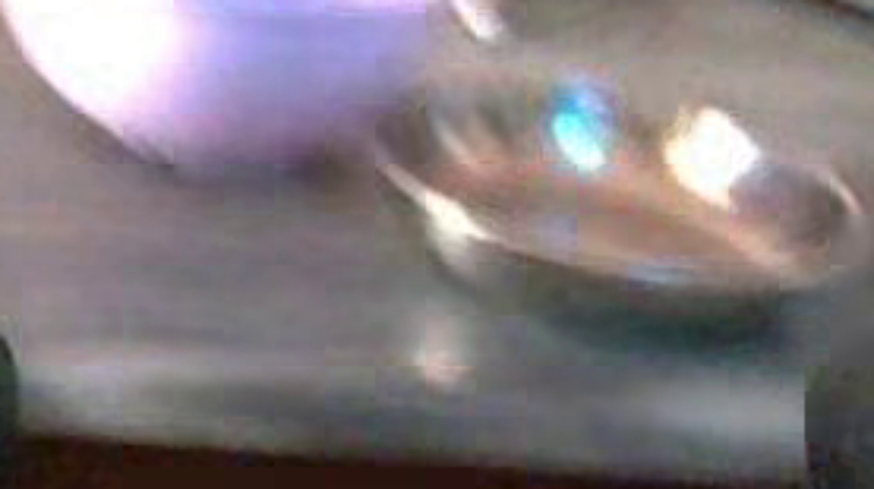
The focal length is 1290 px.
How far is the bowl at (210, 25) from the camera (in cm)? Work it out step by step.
True size ≈ 12.2 cm
Opposite edges: (11, 25), (433, 25)
Size in the image = 433 − 11 = 422 px
Distance from the camera = focal length × true size / size in the image = 1290 × 12.2 / 422 = 37.3 cm
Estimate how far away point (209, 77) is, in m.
0.36
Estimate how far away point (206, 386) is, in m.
0.29
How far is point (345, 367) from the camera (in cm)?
29.3
